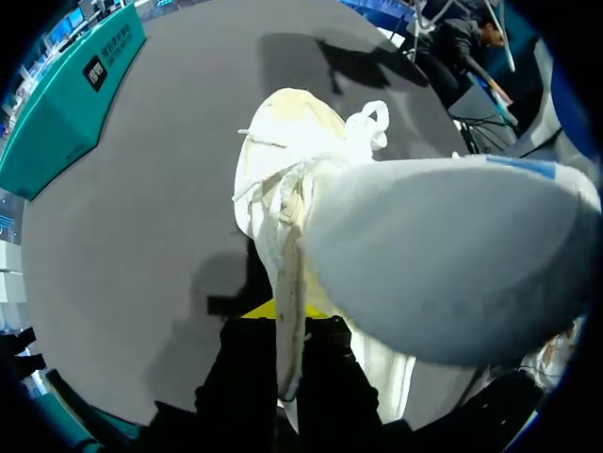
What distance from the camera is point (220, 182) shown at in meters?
0.17

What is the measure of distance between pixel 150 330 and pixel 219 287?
0.313ft

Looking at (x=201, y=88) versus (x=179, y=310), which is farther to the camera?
(x=201, y=88)

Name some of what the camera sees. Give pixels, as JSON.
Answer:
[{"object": "shoe", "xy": [293, 159]}]

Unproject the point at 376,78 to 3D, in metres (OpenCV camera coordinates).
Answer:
(0.129, -0.234, 0.235)

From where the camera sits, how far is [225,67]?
20.3 cm

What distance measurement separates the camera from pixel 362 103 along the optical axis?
0.710ft

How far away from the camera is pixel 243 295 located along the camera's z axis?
0.526ft

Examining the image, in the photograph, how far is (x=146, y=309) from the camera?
0.14 m

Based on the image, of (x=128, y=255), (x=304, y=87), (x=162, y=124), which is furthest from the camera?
(x=304, y=87)

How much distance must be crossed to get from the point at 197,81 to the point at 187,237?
211 mm

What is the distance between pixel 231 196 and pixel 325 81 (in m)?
0.20

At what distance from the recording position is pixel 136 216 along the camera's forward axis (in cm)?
15.6

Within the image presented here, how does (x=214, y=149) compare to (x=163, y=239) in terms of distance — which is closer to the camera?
(x=163, y=239)

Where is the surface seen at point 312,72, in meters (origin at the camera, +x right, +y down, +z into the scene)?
(0.024, -0.214, 0.218)

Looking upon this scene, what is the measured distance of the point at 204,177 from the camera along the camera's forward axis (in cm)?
17.3

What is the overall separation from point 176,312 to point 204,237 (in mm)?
78

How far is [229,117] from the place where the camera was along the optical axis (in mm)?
188
